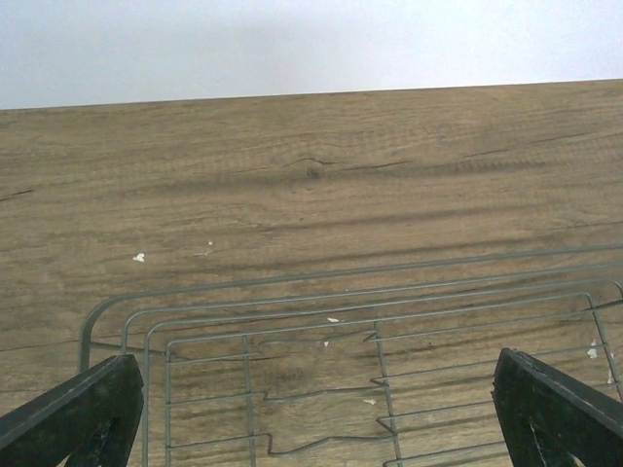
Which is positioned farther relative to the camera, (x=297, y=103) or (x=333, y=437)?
(x=297, y=103)

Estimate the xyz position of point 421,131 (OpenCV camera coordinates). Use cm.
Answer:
(11.1, -10.9, 39.6)

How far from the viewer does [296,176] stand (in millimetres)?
372

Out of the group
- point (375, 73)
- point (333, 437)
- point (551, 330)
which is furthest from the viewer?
point (375, 73)

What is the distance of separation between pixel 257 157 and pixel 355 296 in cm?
16.5

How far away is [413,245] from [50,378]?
32.9cm

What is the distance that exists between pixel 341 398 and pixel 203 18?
1.074 ft

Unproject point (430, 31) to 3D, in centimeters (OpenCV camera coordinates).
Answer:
(10.4, -18.5, 34.0)

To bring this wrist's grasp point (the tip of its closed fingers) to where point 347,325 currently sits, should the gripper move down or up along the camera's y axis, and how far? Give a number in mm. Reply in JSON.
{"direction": "down", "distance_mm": 43}

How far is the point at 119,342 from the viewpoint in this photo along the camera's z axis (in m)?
0.318

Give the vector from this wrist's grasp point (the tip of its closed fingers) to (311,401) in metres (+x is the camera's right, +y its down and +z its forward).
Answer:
(-0.004, 0.101, 0.219)

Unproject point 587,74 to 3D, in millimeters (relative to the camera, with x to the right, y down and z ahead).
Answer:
(304, -181, 420)

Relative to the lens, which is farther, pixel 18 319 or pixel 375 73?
pixel 375 73

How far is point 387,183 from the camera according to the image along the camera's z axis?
376 mm

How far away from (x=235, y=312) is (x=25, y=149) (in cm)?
25.8

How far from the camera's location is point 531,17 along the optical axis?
1.102 ft

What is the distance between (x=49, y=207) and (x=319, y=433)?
0.313 m

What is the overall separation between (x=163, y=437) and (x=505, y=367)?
29.7 centimetres

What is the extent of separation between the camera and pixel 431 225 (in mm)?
366

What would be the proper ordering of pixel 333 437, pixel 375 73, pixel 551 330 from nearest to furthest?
pixel 333 437
pixel 551 330
pixel 375 73

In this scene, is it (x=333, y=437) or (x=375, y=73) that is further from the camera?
(x=375, y=73)

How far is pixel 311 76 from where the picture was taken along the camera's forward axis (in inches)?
14.90

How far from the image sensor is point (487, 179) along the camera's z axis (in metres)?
0.384

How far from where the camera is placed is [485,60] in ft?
1.255

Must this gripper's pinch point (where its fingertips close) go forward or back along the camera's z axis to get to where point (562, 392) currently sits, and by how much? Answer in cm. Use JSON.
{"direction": "back", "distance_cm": 2.6}

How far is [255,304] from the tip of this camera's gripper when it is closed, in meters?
0.245

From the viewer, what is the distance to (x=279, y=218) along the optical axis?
1.176 ft
